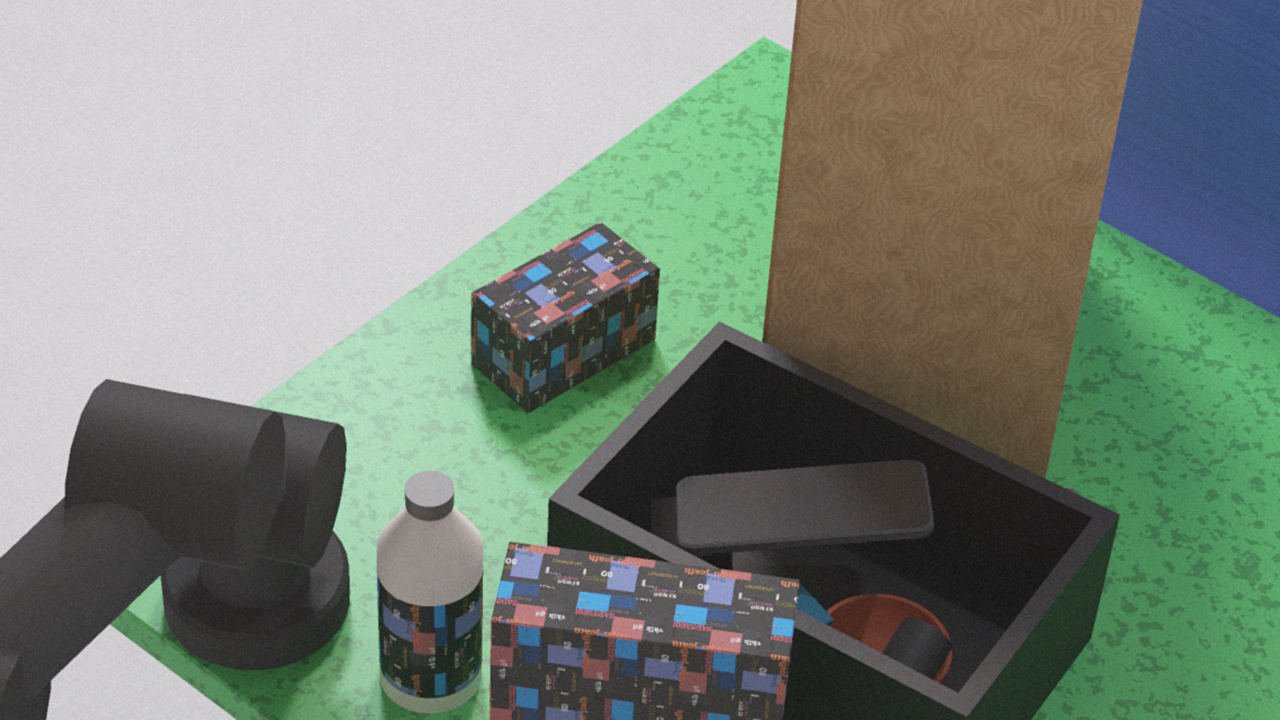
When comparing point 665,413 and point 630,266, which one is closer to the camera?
point 665,413

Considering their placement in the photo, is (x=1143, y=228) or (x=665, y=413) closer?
(x=665, y=413)

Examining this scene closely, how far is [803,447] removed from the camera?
1.981 m

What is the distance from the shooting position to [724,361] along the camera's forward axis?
1.975 meters

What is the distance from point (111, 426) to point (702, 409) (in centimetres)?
46.9

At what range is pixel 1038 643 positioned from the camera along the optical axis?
1.820 metres

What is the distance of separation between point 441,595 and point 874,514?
0.278 meters

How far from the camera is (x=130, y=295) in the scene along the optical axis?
3196 mm

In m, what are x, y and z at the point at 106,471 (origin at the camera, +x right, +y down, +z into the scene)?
(-0.298, 0.062, 1.650)

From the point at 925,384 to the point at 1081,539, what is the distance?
0.198m

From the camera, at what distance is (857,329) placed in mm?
1972

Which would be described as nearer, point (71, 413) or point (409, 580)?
point (409, 580)

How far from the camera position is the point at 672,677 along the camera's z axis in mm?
1679

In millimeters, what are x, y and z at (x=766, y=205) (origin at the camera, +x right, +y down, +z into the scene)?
(96, -117, 2243)

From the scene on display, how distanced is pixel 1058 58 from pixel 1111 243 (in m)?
0.455

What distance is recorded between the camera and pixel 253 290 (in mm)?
3210

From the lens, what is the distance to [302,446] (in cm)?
181.7
